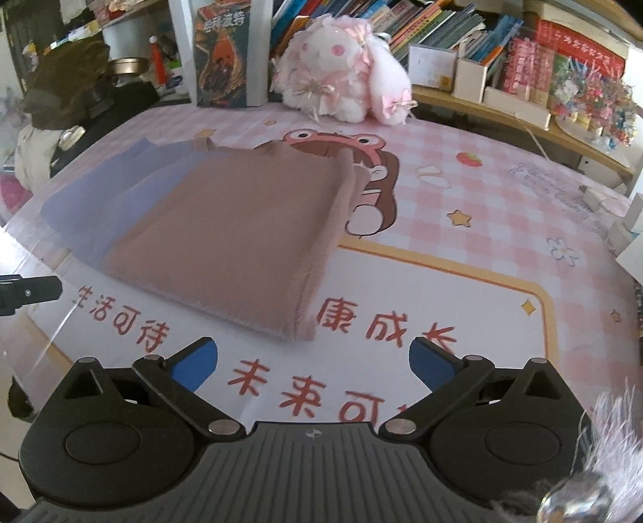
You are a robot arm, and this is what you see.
> Looking at this photo, is the surface at <91, 266> or the surface at <189, 279> farther from where the picture was taken?
(A) the surface at <189, 279>
(B) the surface at <91, 266>
B
> Verify: the surface at <213, 161> has smaller depth from the camera than the surface at <132, 346>.
(A) Yes
(B) No
B
> The surface at <452, 229> is how far from the camera?
(A) 26cm
(B) 91cm
(C) 60cm
(D) 39cm
A
